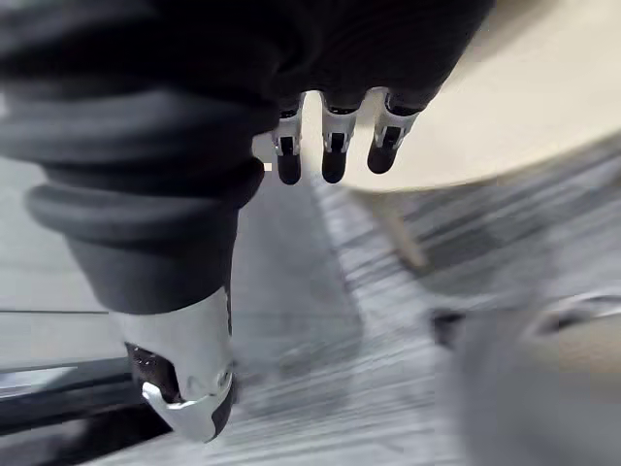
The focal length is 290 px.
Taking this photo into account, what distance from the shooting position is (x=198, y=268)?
0.056 metres

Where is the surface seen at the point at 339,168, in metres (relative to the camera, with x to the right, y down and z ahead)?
(0.020, -0.041, 0.160)

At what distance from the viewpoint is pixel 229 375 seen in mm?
73

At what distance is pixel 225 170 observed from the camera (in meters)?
0.051

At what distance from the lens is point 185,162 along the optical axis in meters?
0.045

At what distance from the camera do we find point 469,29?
61mm

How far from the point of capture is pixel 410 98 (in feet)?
0.289

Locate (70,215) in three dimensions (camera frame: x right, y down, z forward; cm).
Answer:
(-3.6, -0.5, 4.6)

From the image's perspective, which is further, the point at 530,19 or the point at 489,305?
the point at 489,305

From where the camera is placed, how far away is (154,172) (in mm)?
44

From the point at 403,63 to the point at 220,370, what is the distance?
0.268 ft

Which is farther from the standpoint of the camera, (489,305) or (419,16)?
(489,305)

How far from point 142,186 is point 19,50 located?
2.1 cm

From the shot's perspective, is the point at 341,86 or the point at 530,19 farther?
the point at 530,19

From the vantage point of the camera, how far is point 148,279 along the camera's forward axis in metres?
0.052

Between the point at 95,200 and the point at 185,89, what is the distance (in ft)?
0.074

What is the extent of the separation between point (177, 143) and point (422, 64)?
58 mm

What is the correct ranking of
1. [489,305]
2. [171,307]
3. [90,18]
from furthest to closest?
[489,305] → [171,307] → [90,18]

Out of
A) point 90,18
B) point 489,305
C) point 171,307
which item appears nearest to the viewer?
point 90,18

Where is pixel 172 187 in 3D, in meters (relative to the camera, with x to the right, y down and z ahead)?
(-0.021, -0.009, 0.047)

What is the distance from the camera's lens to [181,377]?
0.206 feet

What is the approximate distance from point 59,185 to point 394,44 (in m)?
0.066

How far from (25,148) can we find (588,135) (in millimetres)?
228
